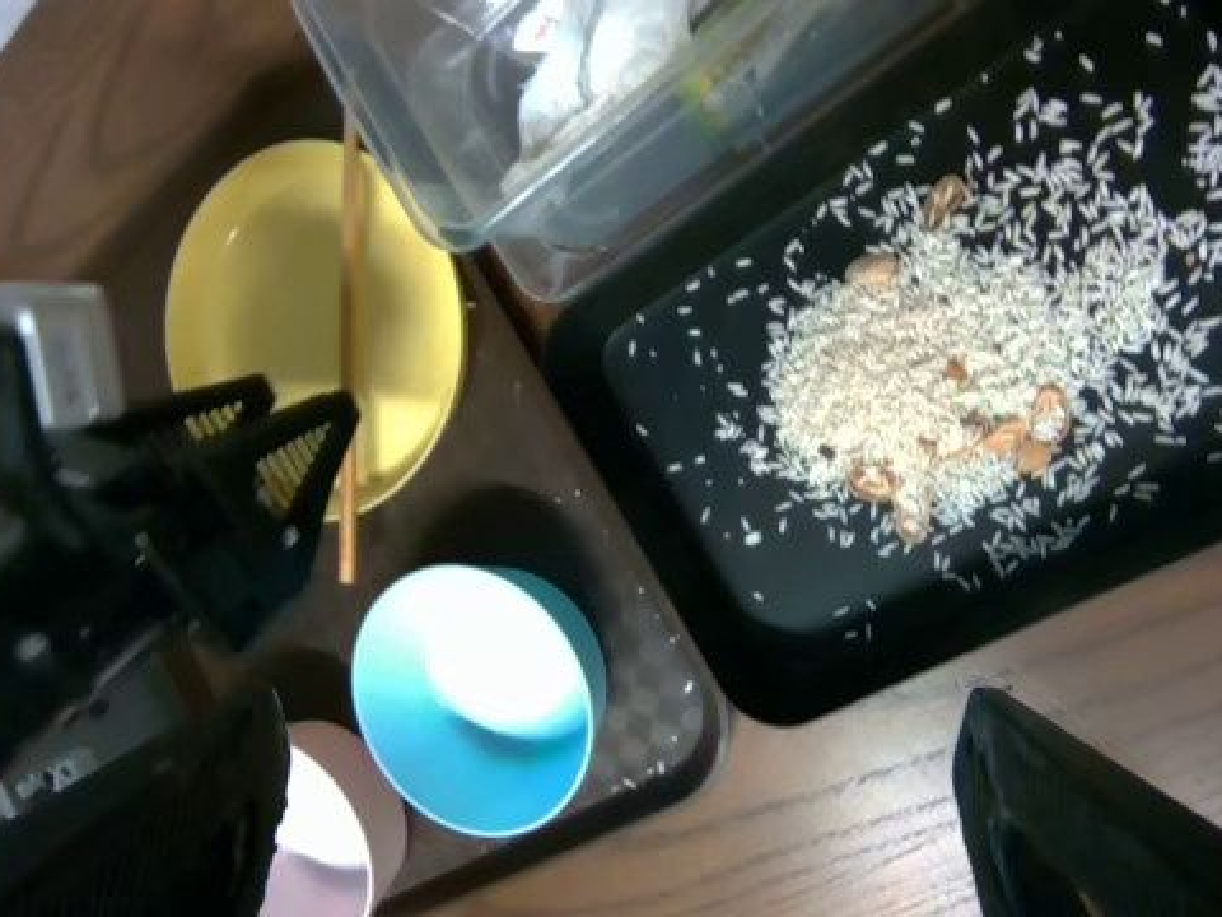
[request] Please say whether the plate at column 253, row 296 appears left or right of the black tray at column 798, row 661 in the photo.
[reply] left
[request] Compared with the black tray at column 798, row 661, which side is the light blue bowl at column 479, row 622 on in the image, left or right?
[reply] left
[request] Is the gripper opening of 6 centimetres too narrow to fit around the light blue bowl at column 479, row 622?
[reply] yes
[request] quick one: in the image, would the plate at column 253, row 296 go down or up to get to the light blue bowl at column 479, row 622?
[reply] down
